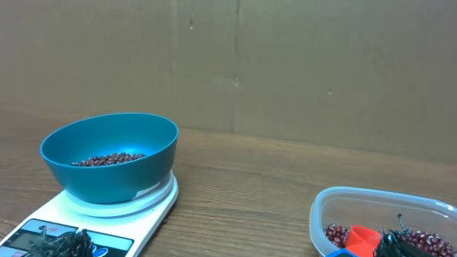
<question>Give me the width of the blue bowl, please. Use cm.</question>
<answer>15.5 cm</answer>
<question>For the blue bowl and the orange scoop, whose distance to the camera is larger?</question>
<answer>The blue bowl</answer>
<question>Could you tell me how far apart the blue bowl located at 127,132 and the orange scoop located at 362,241 really are (cm)?</question>
<answer>35.9 cm</answer>
